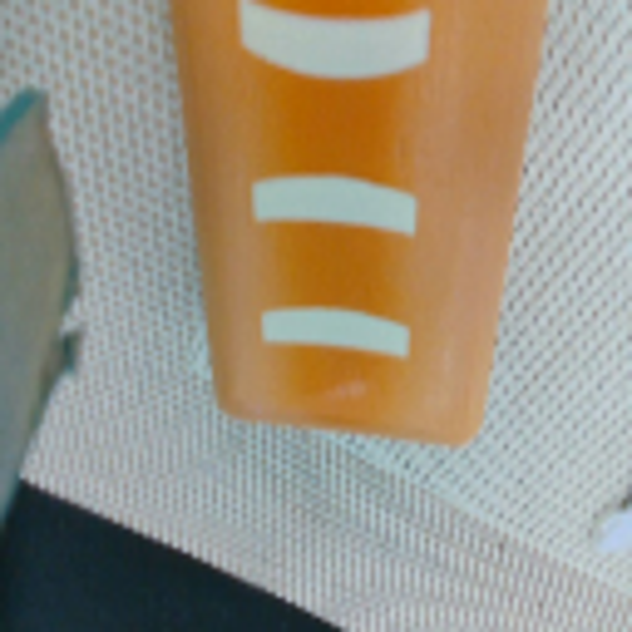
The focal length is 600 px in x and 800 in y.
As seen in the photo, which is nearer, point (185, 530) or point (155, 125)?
point (155, 125)

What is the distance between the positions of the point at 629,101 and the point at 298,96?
6.5 centimetres

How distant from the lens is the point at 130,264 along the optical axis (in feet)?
0.434

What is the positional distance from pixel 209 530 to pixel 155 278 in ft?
0.199

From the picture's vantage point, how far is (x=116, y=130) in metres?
0.120

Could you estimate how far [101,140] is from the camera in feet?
0.394

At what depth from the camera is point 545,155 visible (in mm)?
117

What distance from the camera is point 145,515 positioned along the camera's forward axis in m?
0.164

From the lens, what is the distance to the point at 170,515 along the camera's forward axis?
16.4cm

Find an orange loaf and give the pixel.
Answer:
(348,199)

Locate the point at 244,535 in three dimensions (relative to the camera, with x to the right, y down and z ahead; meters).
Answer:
(-0.020, 0.044, 0.167)

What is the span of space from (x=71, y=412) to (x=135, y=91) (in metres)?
0.063

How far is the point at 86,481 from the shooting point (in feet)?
0.515

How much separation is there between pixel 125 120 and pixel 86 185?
0.045 ft

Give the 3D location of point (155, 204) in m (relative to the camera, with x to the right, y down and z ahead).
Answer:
(-0.034, -0.018, 0.127)

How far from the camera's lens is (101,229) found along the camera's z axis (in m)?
0.128
